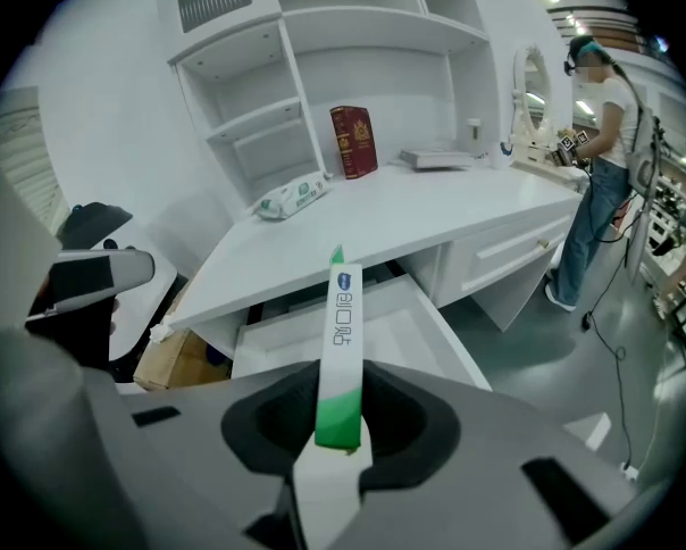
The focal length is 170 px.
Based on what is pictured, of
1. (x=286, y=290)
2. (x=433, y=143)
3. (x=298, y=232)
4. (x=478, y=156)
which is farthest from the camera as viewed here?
(x=433, y=143)

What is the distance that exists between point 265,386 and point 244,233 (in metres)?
0.368

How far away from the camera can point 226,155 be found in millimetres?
413

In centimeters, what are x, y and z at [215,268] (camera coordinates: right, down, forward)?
(-21.6, -1.1, 25.1)

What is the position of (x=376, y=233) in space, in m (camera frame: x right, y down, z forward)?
(0.042, -0.052, 0.209)

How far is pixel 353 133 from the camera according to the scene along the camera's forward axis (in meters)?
0.439

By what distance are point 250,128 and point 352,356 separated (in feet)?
2.151

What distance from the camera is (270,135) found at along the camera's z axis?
1.653ft

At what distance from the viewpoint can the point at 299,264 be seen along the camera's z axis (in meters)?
0.195

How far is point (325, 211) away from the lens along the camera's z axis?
317 mm

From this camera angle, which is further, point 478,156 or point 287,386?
point 478,156

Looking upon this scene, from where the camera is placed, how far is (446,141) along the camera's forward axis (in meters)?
0.631

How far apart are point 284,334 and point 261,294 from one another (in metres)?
0.173

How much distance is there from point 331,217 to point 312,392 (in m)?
0.260

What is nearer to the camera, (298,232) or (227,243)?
(298,232)

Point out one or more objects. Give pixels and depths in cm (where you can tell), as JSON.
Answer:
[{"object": "dark red book", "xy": [352, 141], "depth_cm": 44.3}, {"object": "person", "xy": [602, 156]}, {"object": "white desk", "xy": [431, 207], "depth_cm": 23.9}, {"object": "open white drawer", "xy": [413, 325], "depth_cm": 31.4}]

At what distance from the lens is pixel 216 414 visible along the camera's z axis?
0.135 feet

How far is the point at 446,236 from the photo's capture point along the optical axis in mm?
185
